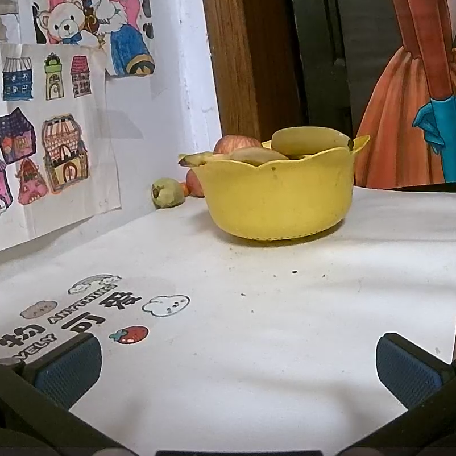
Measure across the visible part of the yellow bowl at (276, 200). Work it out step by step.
Physical span ≈ 16.3 cm
Opposite edges: (208, 207), (353, 183)
Span in the image = √((353 - 208)² + (207 - 183)²) = 147 px
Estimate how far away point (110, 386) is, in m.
0.254
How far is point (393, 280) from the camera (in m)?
0.347
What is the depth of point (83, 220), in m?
0.590
